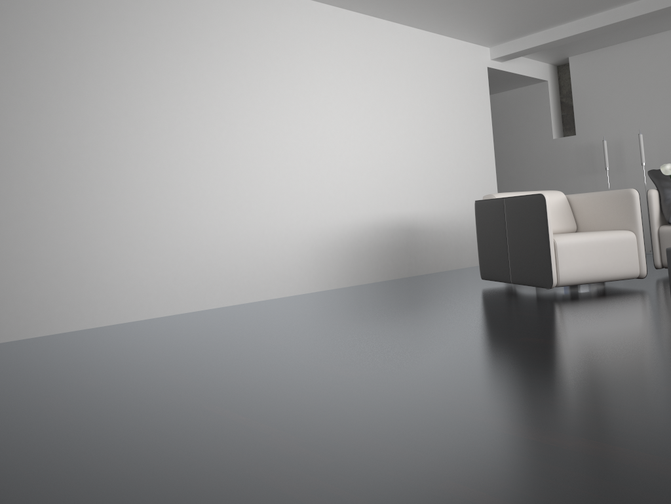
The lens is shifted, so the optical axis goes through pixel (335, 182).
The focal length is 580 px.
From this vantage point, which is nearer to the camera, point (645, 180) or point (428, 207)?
point (428, 207)

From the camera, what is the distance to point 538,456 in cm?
129

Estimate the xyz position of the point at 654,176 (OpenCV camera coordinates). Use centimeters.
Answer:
(251, -5, 453)

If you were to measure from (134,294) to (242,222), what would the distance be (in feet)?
3.13

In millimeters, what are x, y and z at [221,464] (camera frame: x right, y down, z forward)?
(-268, 661, 1353)

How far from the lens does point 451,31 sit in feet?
20.0

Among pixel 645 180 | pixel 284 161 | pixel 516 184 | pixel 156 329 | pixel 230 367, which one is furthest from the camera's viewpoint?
pixel 516 184

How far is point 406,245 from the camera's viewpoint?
5.54m

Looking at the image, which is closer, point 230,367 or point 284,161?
point 230,367

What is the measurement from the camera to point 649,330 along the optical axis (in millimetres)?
2507

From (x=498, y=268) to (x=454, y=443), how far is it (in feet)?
9.70

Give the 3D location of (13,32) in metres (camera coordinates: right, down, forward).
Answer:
(-1.92, -0.89, 3.44)

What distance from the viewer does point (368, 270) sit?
5171 millimetres

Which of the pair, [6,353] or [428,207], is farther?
[428,207]

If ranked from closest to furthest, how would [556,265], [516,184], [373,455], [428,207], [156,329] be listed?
[373,455] < [156,329] < [556,265] < [428,207] < [516,184]

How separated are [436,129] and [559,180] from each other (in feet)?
8.15

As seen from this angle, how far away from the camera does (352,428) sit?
1542 mm

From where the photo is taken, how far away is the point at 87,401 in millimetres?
1952

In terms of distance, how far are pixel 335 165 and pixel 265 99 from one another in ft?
2.87

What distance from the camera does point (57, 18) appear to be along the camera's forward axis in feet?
11.9

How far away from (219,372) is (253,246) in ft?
7.15

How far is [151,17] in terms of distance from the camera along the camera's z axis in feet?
13.2

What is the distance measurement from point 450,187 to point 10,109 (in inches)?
163
